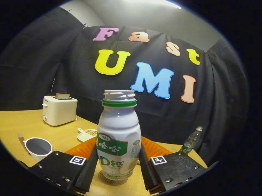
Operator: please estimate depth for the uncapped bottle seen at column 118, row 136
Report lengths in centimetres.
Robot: Approximately 8.1 cm.
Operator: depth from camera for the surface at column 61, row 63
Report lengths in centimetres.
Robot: It's 86.0 cm away.
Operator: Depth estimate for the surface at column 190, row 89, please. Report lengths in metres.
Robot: That's 0.710 m.
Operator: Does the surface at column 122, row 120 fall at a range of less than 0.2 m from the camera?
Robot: yes
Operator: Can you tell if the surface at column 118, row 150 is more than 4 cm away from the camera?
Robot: yes
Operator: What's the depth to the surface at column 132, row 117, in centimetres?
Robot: Approximately 9.5 cm.
